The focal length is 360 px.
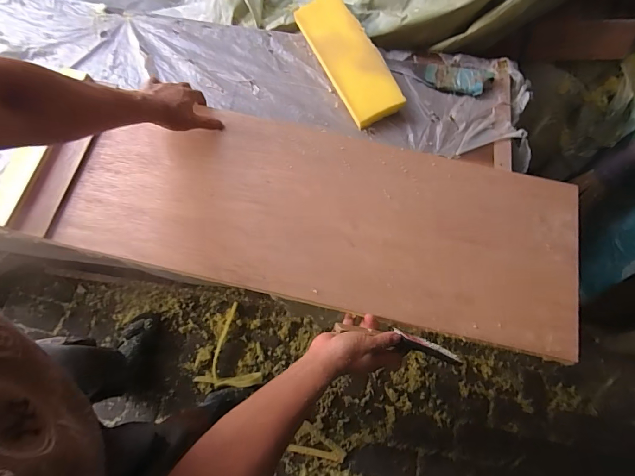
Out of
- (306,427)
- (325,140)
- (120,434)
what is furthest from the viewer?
(306,427)

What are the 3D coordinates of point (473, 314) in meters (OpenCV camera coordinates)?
(0.237, 0.115, 0.540)

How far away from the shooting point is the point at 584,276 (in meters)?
0.959

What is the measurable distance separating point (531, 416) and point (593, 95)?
1001 mm

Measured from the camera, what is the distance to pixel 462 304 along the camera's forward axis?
54.5 cm

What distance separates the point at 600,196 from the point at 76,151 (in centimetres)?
113.2

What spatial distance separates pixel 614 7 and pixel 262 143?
0.749 m

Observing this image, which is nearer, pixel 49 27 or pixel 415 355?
pixel 49 27

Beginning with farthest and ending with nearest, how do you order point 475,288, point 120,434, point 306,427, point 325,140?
point 306,427 > point 120,434 > point 325,140 > point 475,288

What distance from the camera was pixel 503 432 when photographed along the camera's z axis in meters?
1.221

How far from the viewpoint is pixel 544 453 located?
3.881 feet

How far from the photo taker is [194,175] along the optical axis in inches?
23.89

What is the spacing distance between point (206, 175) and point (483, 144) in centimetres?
50.3

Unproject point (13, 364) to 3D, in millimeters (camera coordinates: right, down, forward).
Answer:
(-261, 109, 323)

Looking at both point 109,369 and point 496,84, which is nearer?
point 496,84

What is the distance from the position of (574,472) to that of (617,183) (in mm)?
952

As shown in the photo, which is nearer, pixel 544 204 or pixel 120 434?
pixel 544 204

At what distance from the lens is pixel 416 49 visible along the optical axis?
2.342ft

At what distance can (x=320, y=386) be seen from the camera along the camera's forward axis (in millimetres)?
447

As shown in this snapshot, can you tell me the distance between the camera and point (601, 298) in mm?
943

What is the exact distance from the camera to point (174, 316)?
1272 mm

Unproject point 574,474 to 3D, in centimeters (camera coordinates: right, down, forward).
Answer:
(82.3, 75.9, 114.6)

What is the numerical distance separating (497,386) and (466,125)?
3.164ft
